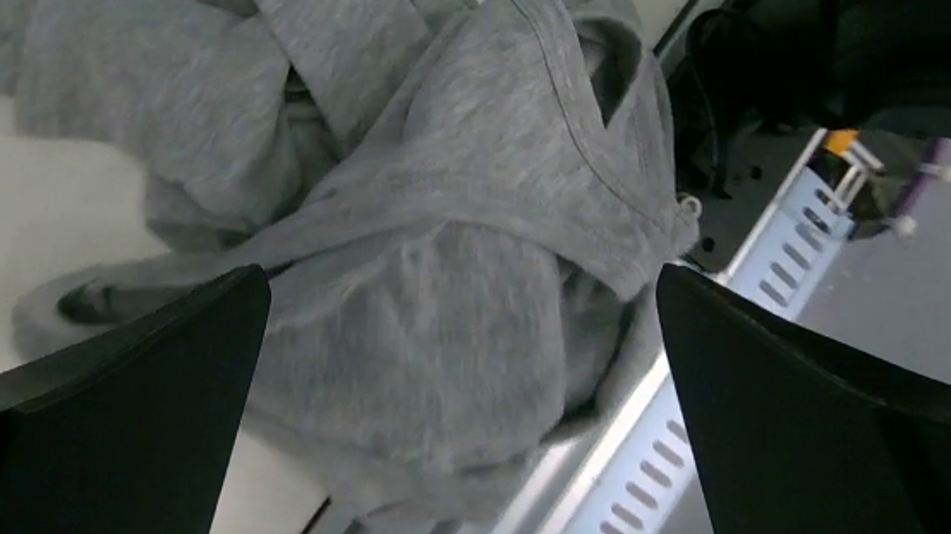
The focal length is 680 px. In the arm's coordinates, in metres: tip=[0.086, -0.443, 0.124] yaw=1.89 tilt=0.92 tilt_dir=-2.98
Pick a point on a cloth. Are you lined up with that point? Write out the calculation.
Cloth: pixel (464, 279)
Going straight down, the gripper lands at: (420, 259)
Gap right in the picture ≈ 0.016 m
Gap up in the picture ≈ -0.007 m
Picture right, in the arm's axes = (cos(yaw), sin(yaw)) = (cos(1.89), sin(1.89)) = (-0.314, 0.949)
Picture up, in the arm's axes = (-sin(yaw), cos(yaw)) = (-0.949, -0.314)
Move = gap right × picture right + gap up × picture up = 0.016 × (-0.314, 0.949) + (-0.007) × (-0.949, -0.314) = (0.002, 0.017) m
Target = tip + move = (0.086, -0.443) + (0.002, 0.017) = (0.088, -0.426) m
Length of the move = √(0.002² + 0.017²) = 0.017 m
Lined up (within 0.02 m)? 0.017 < 0.02, so yes
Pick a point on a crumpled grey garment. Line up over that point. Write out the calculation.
Crumpled grey garment: pixel (430, 124)
Going straight down, the gripper lands at: (420, 259)
Gap right in the picture ≈ 0.002 m
Gap up in the picture ≈ 0.042 m
Picture right, in the arm's axes = (cos(yaw), sin(yaw)) = (cos(1.89), sin(1.89)) = (-0.314, 0.949)
Picture up, in the arm's axes = (-sin(yaw), cos(yaw)) = (-0.949, -0.314)
Move = gap right × picture right + gap up × picture up = 0.002 × (-0.314, 0.949) + 0.042 × (-0.949, -0.314) = (-0.040, -0.011) m
Target = tip + move = (0.086, -0.443) + (-0.040, -0.011) = (0.046, -0.454) m
Length of the move = √((-0.040)² + (-0.011)²) = 0.041 m
Lined up already (within 0.02 m)? 0.041 ≥ 0.02, so no
